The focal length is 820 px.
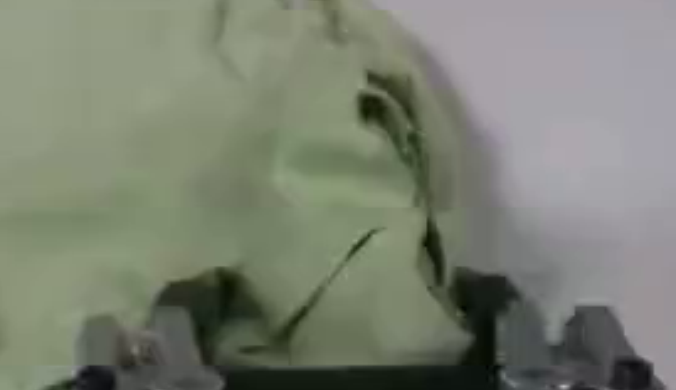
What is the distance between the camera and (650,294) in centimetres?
23.4

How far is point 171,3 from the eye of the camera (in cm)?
39.4

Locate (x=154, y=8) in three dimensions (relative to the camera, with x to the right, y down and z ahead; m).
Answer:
(-0.090, -0.091, 0.391)

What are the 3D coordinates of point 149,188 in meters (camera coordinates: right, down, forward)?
(-0.063, -0.002, 0.270)

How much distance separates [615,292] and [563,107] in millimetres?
93

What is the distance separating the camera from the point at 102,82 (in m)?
0.342

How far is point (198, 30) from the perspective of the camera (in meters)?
0.369

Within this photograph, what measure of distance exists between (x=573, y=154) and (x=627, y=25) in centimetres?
9.9

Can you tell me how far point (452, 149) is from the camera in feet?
0.913

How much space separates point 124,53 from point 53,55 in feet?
0.114

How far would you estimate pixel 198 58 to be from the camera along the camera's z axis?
34.8 centimetres

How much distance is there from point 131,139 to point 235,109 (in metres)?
0.040

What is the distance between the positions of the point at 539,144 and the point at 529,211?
36 millimetres

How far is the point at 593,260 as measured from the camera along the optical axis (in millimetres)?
246

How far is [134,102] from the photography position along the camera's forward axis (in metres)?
0.326

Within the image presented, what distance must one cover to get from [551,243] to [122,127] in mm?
163

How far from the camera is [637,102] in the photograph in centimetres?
30.6

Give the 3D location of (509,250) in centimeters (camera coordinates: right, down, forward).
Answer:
(5.2, 1.6, 25.2)
